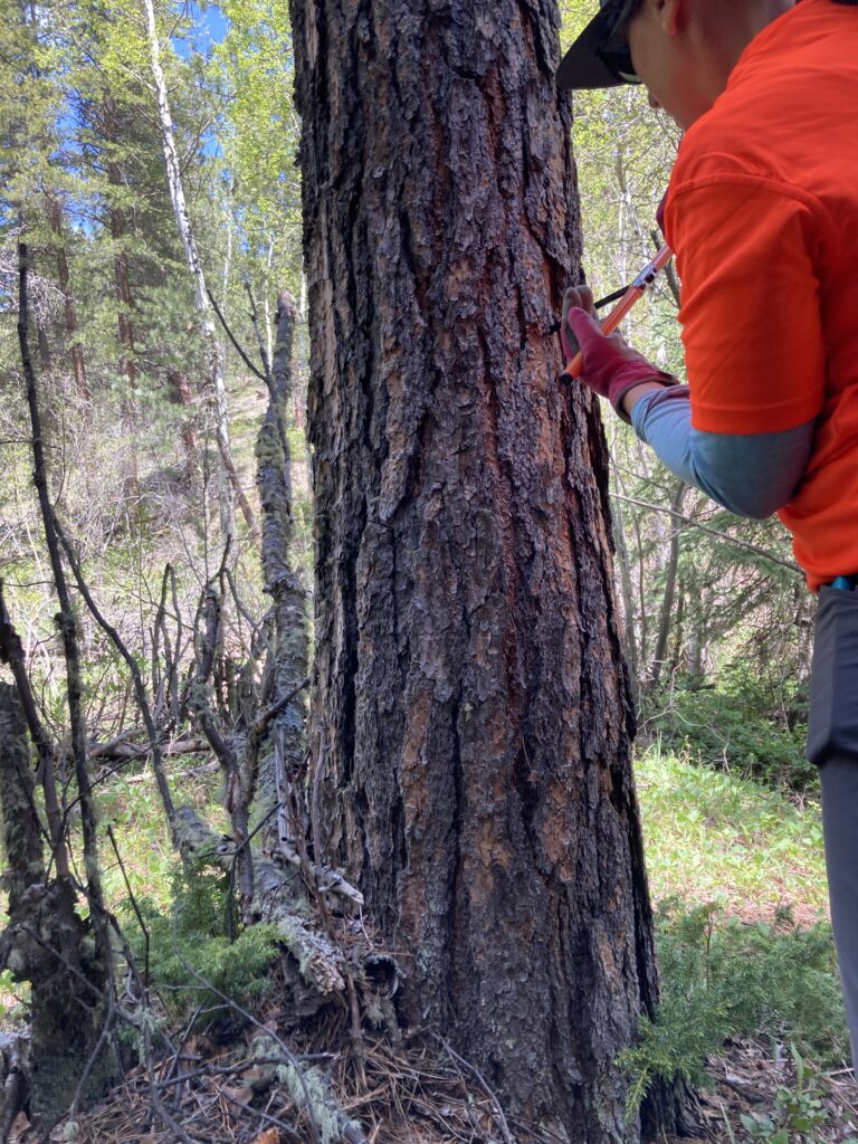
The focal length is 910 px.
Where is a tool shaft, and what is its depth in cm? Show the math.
Pixel: (625, 303)
Opposite edges: (568, 375), (669, 247)
Size in pixels = √((669 - 568)² + (375 - 247)²) = 163 px
Physical size ≈ 22.5 cm
Distance = focal length · physical size / size in pixels = 910 · 22.5 / 163 = 125.6 cm
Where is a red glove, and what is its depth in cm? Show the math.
Pixel: (603, 352)
Opposite edges: (563, 296), (632, 388)
Size in pixels = √((632 - 563)² + (388 - 296)²) = 115 px
Physical size ≈ 15.0 cm
Distance = focal length · physical size / size in pixels = 910 · 15.0 / 115 = 118.7 cm
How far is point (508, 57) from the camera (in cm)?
134.6
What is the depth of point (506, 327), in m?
1.338
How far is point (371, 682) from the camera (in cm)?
139.4
